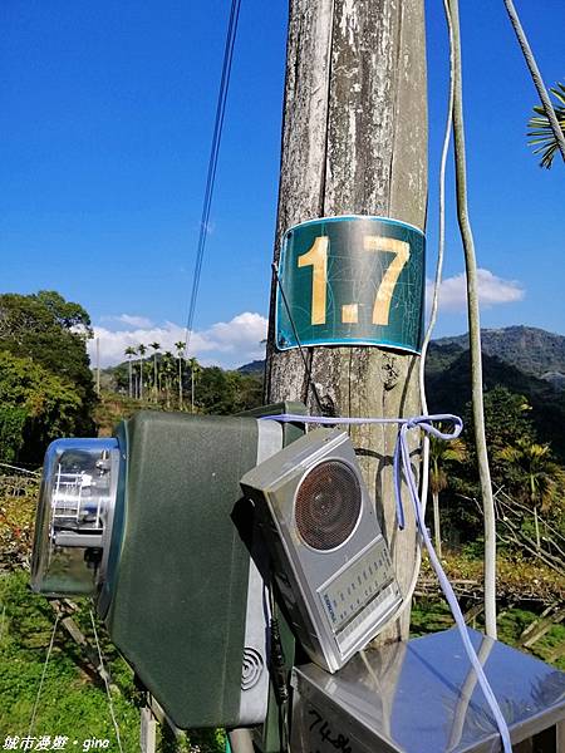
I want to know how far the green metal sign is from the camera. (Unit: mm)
1061 mm

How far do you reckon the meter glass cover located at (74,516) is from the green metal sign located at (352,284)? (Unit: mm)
418 mm

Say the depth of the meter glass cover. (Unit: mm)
899 mm

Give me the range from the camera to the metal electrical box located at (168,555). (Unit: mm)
890 mm

